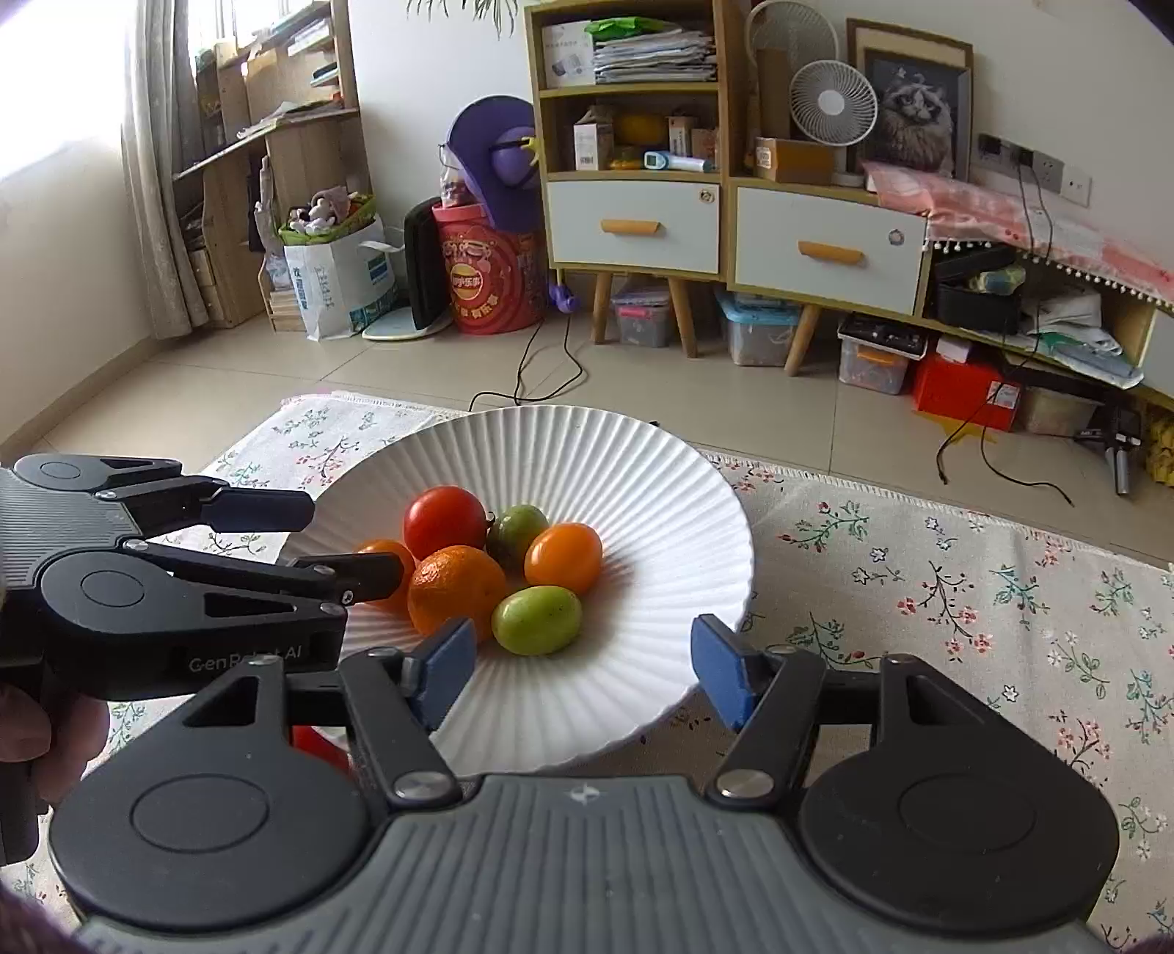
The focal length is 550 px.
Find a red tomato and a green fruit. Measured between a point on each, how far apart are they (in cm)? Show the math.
Red tomato: pixel (442, 518), depth ≈ 23.1 cm
Green fruit: pixel (536, 621), depth ≈ 19.8 cm
Offset across the image ≈ 5.7 cm
Depth offset = 23.1 − 19.8 = 3.3 cm
Distance = √(offset across the image² + depth offset²) = √(5.7² + 3.3²) = 6.6 cm
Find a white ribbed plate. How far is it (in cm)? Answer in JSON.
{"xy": [670, 525], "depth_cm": 23.6}
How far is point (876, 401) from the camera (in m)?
0.96
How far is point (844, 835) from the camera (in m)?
0.04
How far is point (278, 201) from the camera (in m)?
1.24
